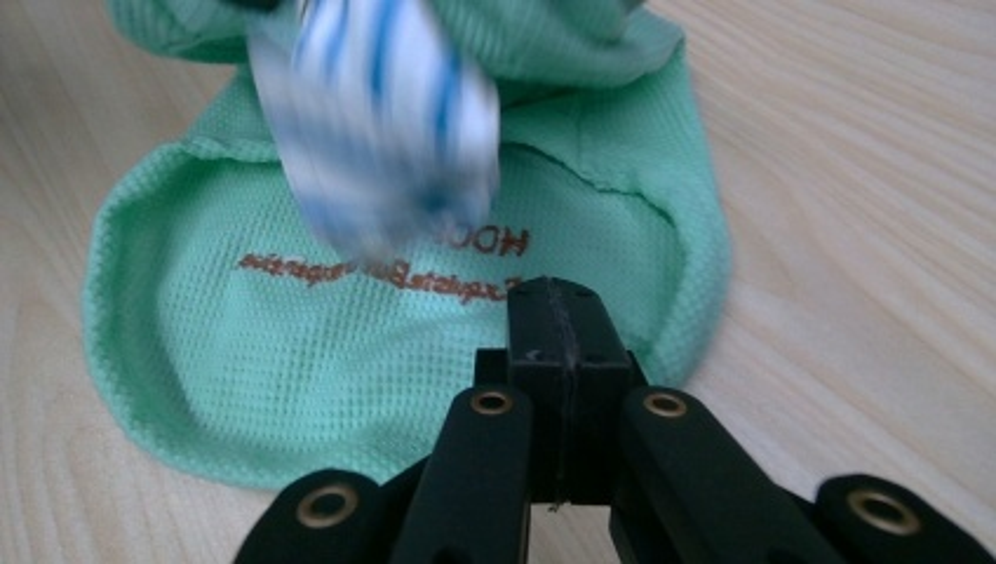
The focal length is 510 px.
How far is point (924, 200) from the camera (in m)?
0.140
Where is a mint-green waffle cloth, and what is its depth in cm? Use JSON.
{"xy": [280, 358], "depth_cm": 13.5}
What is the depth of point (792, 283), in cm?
13.3
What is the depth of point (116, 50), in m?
0.213
